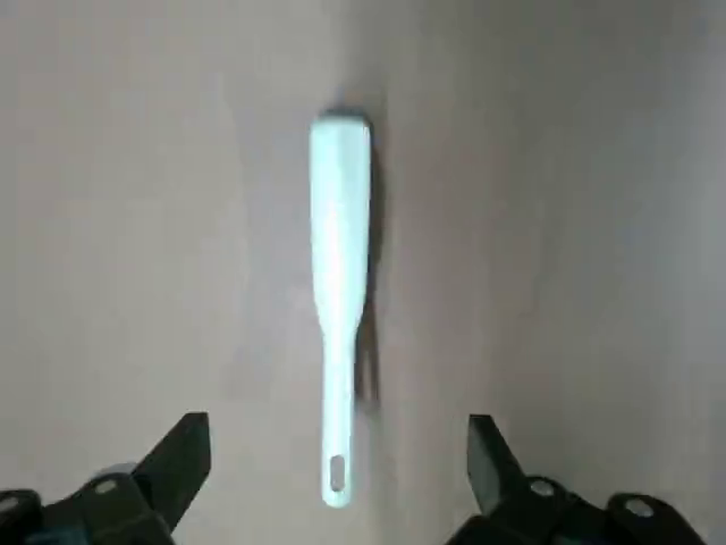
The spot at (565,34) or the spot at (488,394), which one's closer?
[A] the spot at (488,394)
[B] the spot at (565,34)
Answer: B
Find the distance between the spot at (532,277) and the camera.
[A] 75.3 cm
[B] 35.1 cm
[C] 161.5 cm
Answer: B
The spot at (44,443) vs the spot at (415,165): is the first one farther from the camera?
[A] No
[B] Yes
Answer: B
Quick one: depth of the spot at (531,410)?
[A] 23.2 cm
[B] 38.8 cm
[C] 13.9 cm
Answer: B
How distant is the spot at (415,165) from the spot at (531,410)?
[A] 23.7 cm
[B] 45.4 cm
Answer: A
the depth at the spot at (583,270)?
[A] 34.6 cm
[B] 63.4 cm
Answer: A
